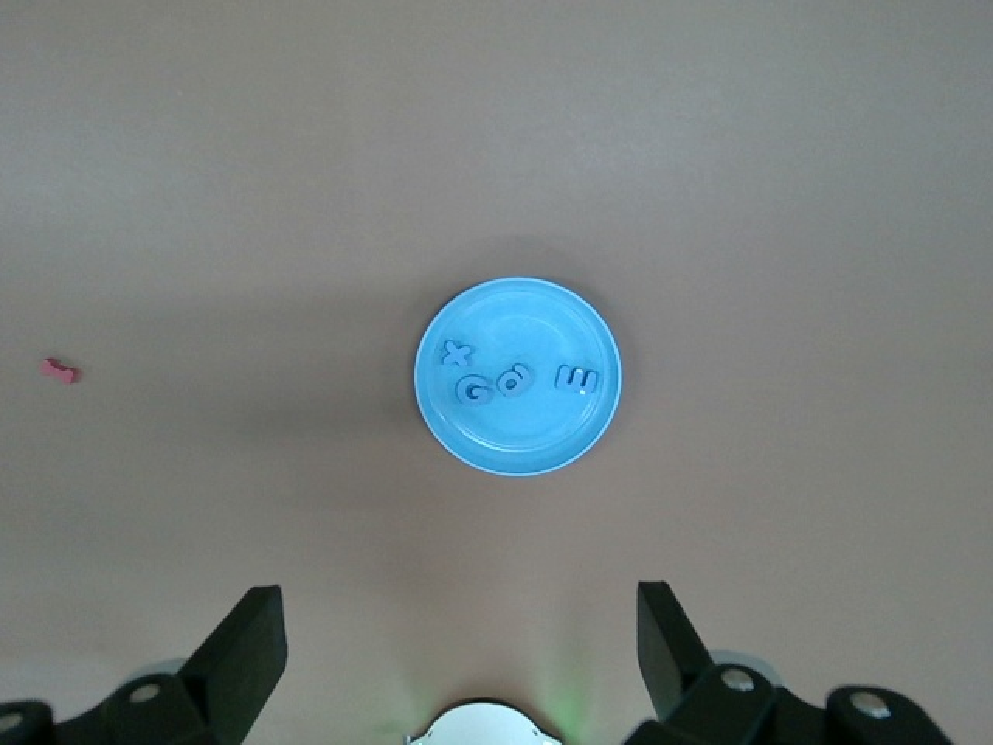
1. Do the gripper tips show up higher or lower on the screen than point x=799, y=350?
lower
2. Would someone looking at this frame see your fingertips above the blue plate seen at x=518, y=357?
no
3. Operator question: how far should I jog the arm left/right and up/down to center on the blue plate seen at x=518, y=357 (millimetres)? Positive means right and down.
[33, -27]
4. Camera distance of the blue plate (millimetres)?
587
